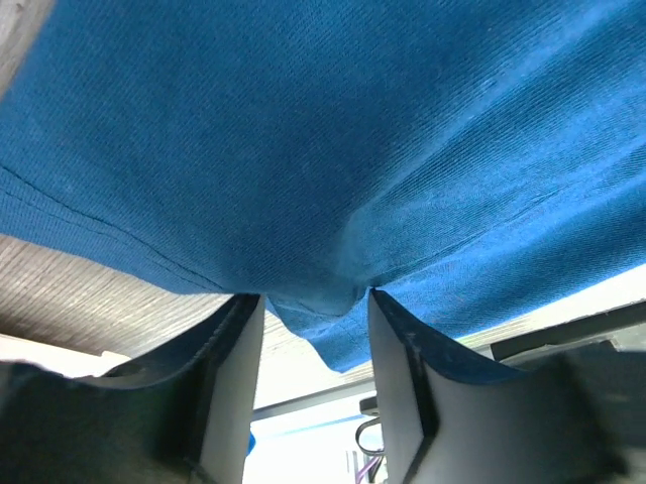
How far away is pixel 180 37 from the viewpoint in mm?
67

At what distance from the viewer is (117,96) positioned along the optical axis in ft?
0.241

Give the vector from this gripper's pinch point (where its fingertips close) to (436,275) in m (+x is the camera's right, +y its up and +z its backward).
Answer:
(0.046, 0.006, -0.002)

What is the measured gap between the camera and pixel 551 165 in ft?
0.299

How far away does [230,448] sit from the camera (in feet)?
0.284

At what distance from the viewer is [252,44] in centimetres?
6.8

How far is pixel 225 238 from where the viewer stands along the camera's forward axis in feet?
0.330

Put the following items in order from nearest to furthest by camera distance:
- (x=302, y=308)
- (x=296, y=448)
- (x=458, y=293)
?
(x=302, y=308) → (x=458, y=293) → (x=296, y=448)

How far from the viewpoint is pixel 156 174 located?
0.284 feet

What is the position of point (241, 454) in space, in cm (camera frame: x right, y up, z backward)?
(-2.1, -5.3, -10.0)

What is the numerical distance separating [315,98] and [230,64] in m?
0.016

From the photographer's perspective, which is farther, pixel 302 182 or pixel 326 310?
pixel 326 310

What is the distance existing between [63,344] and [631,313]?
31.4 centimetres

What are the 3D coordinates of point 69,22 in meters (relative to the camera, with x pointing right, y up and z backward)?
(-0.042, 0.037, -0.065)

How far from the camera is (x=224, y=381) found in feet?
0.264

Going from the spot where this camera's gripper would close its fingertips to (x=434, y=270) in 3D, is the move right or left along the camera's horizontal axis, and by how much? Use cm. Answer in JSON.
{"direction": "right", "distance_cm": 4.5}

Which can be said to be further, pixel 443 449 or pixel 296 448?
pixel 296 448

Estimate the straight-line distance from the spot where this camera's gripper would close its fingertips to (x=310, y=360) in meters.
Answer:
0.114

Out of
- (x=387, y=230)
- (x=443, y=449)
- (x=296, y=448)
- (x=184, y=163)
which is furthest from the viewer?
(x=296, y=448)

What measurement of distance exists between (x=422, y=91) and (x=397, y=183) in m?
0.023

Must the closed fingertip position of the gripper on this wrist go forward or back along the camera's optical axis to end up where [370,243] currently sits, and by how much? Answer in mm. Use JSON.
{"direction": "back", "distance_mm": 34}

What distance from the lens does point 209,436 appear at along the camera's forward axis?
70mm

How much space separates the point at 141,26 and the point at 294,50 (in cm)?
2.6

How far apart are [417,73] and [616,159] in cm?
5.8

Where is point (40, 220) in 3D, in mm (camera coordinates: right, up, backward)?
(-69, 6, -95)

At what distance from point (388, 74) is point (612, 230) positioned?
0.104 m

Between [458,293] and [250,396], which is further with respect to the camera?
[458,293]
